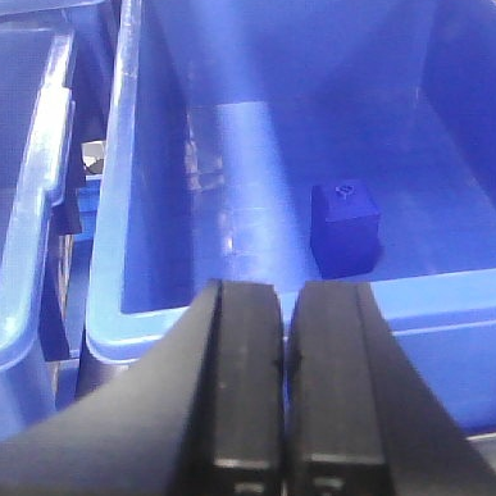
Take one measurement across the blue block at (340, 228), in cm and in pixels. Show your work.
Physical size: about 5.4 cm
Opposite edges: (312, 228), (377, 228)
Size in the image = 377 - 312 = 65 px
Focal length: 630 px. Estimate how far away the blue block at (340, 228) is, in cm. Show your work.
Distance = focal length * physical size / size in the image = 630 * 5.4 / 65 = 52.3 cm
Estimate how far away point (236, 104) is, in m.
0.751
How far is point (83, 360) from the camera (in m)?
0.444
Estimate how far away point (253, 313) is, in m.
0.111
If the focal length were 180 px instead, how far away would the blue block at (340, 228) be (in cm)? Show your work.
Distance = focal length * physical size / size in the image = 180 * 5.4 / 65 = 15.0 cm
